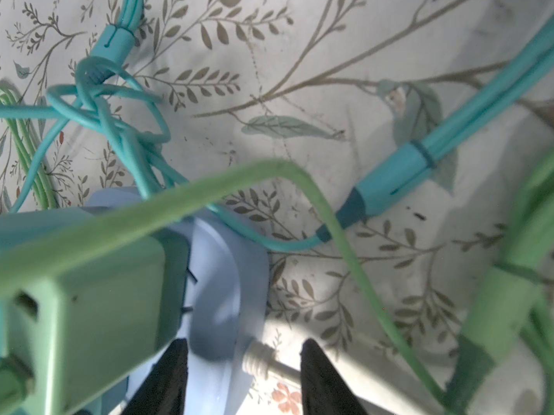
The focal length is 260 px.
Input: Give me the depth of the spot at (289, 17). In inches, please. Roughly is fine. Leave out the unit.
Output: 4
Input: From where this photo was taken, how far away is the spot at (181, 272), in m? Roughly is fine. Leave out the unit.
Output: 0.09
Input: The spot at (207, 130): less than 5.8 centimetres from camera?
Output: no
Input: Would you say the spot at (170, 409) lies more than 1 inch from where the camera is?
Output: yes
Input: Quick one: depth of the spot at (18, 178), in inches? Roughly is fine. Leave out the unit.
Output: 8
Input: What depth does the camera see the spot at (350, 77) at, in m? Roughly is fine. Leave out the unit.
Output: 0.10
